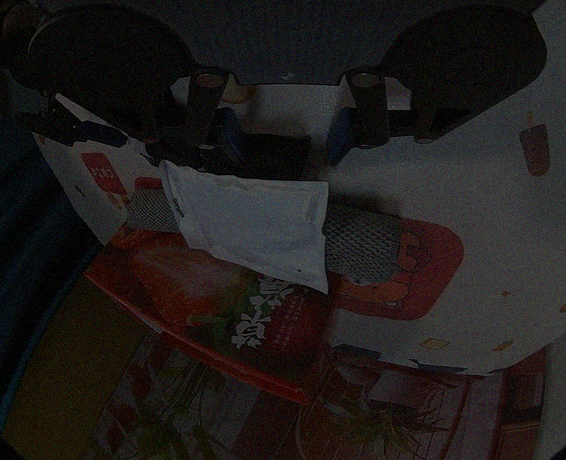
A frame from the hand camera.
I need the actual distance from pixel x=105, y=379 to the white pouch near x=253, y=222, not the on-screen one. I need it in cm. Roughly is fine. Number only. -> 77
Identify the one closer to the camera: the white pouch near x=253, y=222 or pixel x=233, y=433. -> white pouch near x=253, y=222
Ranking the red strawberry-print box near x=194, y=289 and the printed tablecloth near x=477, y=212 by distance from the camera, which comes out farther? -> red strawberry-print box
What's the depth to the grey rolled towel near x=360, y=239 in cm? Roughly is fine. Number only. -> 17
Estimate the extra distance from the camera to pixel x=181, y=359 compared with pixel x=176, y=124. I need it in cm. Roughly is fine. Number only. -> 53
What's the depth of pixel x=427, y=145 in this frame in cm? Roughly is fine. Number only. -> 13
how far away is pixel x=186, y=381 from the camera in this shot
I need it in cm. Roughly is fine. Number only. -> 57
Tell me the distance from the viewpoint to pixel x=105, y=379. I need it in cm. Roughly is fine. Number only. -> 53
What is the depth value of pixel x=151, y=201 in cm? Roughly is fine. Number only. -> 25
